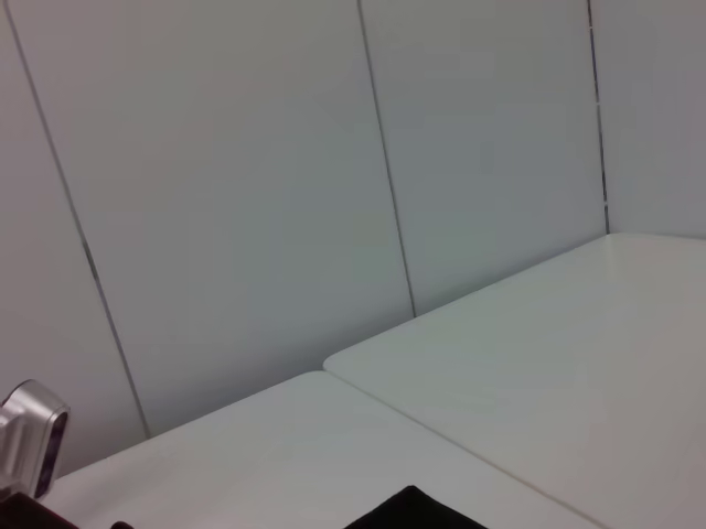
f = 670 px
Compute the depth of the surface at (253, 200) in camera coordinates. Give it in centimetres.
82.4 cm
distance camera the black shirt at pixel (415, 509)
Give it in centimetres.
53.0 cm
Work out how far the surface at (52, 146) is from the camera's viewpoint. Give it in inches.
28.1 in
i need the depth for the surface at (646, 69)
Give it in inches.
37.9 in
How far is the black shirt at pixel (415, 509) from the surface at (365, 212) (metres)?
0.456 m
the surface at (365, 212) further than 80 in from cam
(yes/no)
No
